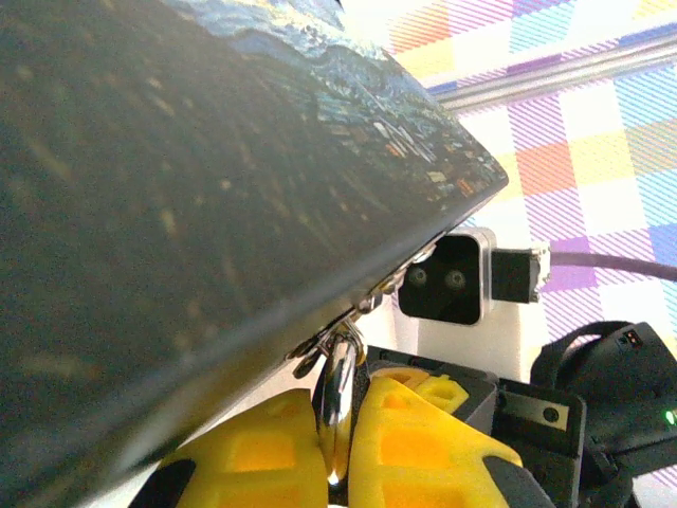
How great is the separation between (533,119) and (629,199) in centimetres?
21.6

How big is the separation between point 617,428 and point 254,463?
22.1 centimetres

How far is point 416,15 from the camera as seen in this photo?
587 millimetres

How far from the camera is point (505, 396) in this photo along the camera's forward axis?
18.0cm

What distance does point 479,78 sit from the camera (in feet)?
2.48

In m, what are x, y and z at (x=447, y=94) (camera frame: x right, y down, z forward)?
(0.221, -0.307, 0.791)

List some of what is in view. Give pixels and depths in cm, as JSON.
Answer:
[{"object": "padlock", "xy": [340, 409], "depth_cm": 7.3}]

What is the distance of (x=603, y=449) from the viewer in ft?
0.71

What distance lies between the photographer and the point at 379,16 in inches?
22.88

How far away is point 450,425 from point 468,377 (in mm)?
103

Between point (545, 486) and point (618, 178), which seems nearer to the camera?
point (545, 486)

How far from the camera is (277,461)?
66mm

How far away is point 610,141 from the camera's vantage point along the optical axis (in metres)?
0.72

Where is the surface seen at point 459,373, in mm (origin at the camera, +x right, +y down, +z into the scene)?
(54, 50, 174)

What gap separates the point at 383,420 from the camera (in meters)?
0.07

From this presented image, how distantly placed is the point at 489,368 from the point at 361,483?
151 millimetres

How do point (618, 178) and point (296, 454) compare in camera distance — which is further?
point (618, 178)
